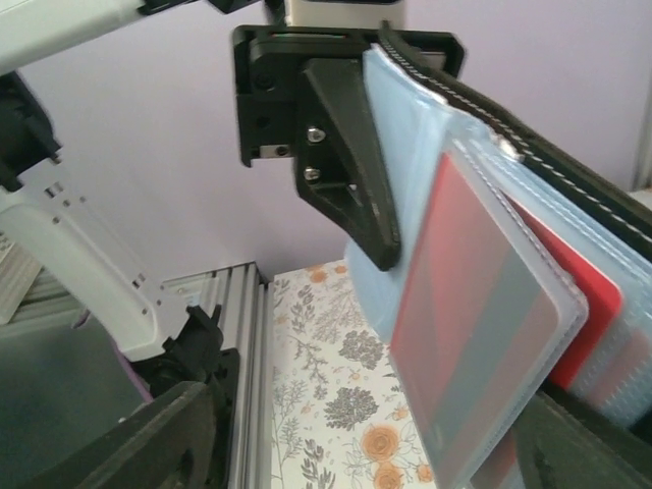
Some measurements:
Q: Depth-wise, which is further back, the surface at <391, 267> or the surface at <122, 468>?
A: surface at <391, 267>
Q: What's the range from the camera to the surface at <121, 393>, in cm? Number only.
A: 60.9
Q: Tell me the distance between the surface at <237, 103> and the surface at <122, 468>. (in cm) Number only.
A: 15.0
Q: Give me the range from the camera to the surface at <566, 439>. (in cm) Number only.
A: 6.3
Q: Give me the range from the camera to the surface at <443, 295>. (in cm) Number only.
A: 10.7
